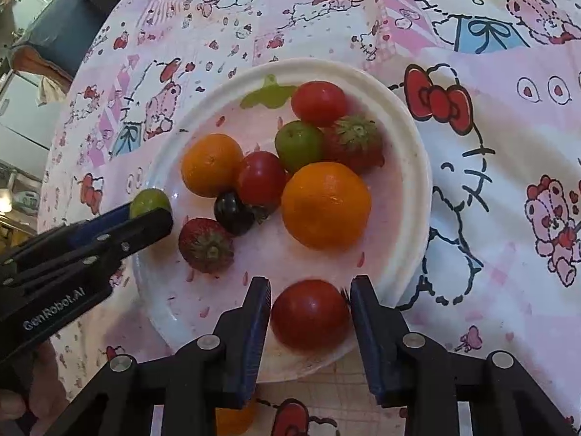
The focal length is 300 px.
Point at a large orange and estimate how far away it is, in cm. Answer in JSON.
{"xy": [325, 202], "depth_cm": 13.2}
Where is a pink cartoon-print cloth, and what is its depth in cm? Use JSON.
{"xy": [555, 253], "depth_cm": 10.5}
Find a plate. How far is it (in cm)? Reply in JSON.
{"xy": [187, 301], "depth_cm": 17.8}
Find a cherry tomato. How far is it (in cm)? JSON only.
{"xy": [319, 103], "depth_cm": 16.1}
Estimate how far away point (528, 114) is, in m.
0.119
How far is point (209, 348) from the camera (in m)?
0.073
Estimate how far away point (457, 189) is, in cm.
13.5
